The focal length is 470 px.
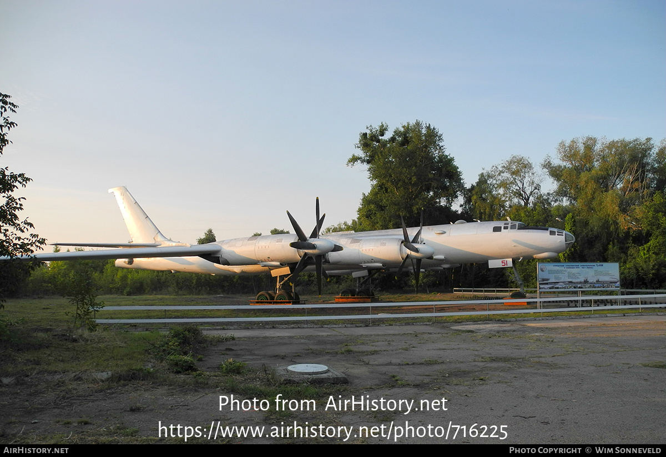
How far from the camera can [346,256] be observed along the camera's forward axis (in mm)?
23391

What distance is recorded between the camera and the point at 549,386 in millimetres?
6641

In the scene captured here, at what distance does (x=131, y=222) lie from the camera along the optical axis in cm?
3045

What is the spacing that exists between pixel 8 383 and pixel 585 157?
47.9 m

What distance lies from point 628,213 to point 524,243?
19.2 m

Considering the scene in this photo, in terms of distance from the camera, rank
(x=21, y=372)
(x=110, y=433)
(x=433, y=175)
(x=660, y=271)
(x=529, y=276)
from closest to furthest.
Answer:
(x=110, y=433)
(x=21, y=372)
(x=660, y=271)
(x=529, y=276)
(x=433, y=175)

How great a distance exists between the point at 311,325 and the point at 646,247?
28893 millimetres

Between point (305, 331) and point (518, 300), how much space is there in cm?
916

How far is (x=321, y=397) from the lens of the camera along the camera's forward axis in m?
5.96

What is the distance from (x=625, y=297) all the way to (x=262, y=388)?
15223mm

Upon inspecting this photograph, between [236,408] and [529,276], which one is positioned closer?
[236,408]

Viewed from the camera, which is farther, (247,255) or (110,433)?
(247,255)

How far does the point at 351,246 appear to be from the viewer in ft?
77.1

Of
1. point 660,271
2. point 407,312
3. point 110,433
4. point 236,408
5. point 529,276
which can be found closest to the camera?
point 110,433

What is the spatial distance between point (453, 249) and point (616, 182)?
81.9ft

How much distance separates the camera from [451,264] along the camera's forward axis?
2483 centimetres

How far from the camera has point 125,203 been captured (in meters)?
30.8

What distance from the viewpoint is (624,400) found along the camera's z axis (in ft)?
19.2

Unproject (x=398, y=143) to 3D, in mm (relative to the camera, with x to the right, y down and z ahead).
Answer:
(6537, -8511, 46938)

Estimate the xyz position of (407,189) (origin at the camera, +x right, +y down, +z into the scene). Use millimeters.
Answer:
(6705, -3566, 42375)

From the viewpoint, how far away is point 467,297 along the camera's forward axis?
2881 cm

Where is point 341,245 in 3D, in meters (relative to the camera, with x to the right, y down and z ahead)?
(0.39, 0.83, 22.67)
